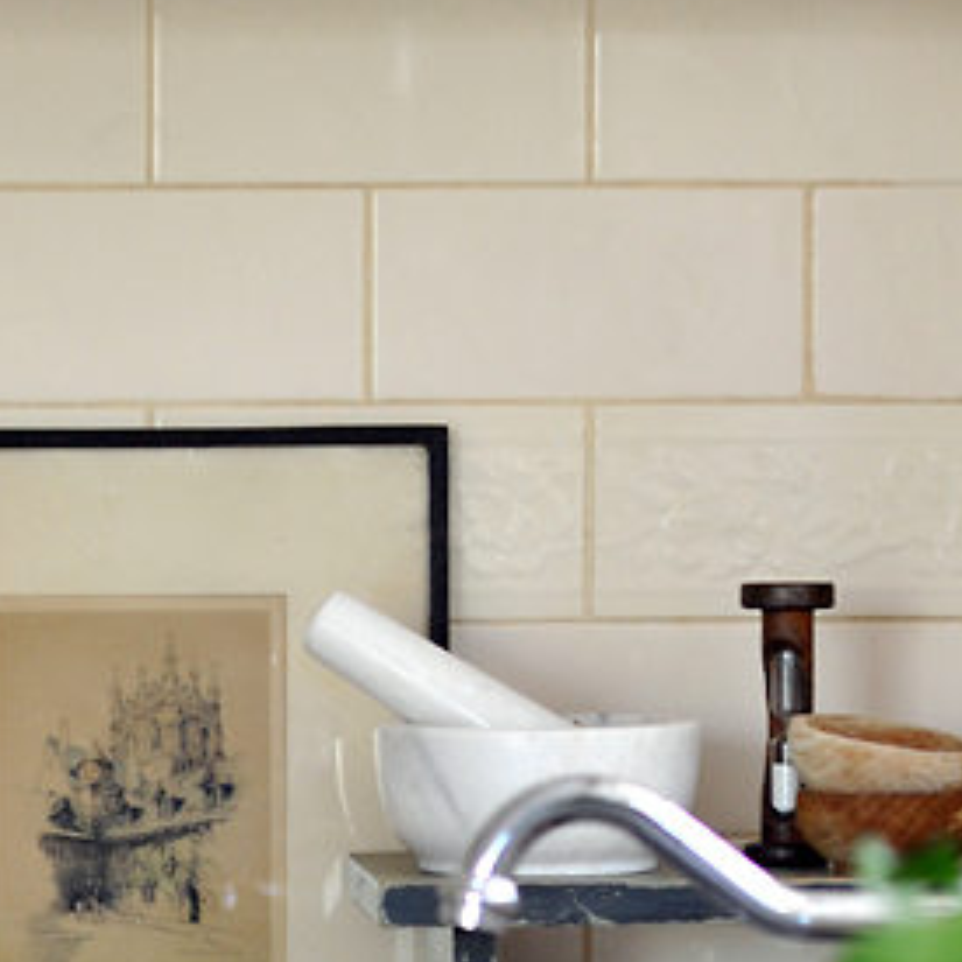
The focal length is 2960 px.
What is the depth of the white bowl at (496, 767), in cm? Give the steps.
Edges: (382, 795), (695, 795)
Real span ≈ 15.5 cm
Span in pixels = 695 − 382 = 313 px
Depth = focal length × real span ÷ span in pixels = 2960 × 15.5 ÷ 313 = 146.6 cm
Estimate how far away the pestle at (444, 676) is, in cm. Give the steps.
Edges: (331, 594), (566, 728)
Real span ≈ 13.4 cm
Span in pixels = √((566 − 331)² + (728 − 594)²) = 271 px
Depth = focal length × real span ÷ span in pixels = 2960 × 13.4 ÷ 271 = 146.4 cm
